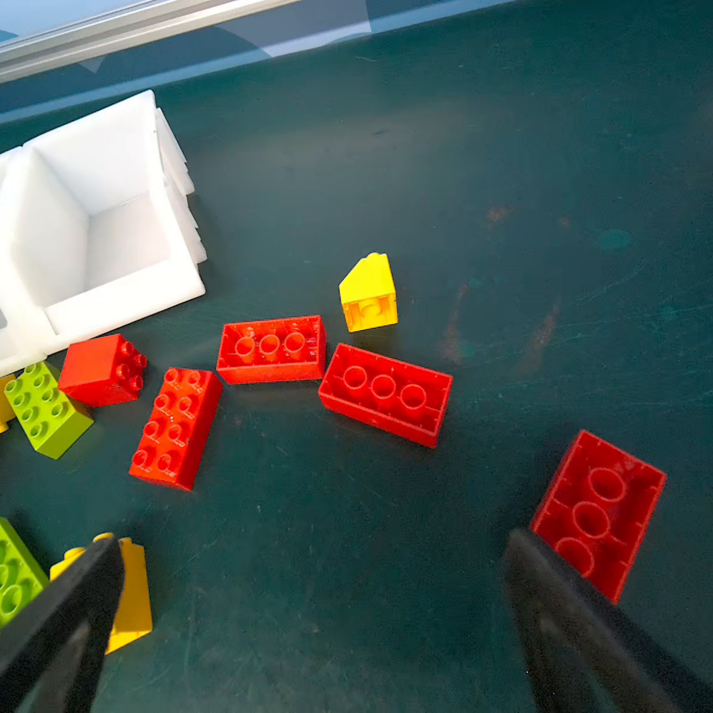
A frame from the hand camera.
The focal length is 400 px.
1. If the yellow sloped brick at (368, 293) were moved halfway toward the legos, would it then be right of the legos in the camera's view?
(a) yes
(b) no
(a) yes
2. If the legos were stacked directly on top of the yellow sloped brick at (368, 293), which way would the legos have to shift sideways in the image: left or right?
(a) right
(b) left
(a) right
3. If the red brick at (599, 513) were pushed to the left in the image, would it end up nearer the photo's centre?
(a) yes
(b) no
(a) yes
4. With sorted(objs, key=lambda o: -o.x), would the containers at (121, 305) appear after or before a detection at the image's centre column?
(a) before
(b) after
(b) after
